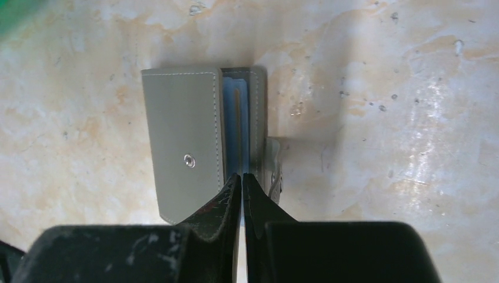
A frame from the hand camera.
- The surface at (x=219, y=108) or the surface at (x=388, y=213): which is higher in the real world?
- the surface at (x=219, y=108)
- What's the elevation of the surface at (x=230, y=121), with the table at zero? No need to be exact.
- 16 mm
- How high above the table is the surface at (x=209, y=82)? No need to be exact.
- 29 mm
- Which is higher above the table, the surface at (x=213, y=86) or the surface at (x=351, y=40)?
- the surface at (x=213, y=86)
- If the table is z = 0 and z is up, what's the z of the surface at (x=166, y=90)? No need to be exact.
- 24 mm
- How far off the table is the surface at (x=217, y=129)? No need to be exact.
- 30 mm
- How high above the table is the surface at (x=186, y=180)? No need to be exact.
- 24 mm
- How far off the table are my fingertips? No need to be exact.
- 18 mm
